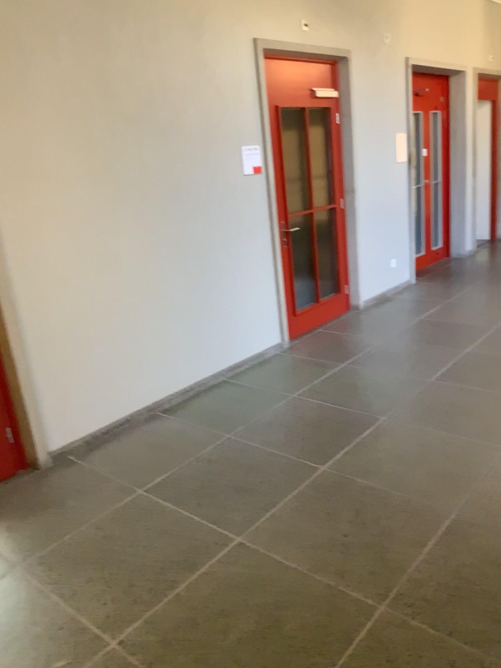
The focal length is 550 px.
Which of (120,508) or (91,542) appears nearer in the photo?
(91,542)

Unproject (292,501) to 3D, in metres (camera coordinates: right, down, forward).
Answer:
(0.21, 0.83, 2.64)

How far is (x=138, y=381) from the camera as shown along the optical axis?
12.2 feet

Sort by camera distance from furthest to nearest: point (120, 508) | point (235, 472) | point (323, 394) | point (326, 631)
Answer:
1. point (323, 394)
2. point (235, 472)
3. point (120, 508)
4. point (326, 631)

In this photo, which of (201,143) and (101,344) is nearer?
(101,344)

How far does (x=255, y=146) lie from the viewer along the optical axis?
436 cm

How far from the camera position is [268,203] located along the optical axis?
15.0 feet

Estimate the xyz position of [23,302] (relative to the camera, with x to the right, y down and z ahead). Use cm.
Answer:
(-123, -13, 302)

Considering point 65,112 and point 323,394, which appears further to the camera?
point 323,394

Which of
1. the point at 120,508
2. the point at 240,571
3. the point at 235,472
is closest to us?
the point at 240,571

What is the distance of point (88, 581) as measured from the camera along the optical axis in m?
2.25

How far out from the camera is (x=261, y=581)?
2154 millimetres

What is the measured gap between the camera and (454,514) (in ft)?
7.97

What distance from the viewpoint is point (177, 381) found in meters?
3.99

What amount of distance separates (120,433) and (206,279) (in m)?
1.28

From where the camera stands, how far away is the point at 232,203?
4234 mm

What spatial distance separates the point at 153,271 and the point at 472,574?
8.40 ft

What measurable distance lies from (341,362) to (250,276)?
1001 millimetres

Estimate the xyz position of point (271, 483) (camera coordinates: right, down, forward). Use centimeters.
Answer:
(11, 80, 282)

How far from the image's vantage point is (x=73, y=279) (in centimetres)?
325

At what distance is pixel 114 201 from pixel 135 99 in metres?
0.65

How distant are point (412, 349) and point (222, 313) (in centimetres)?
155

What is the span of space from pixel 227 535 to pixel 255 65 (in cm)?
344
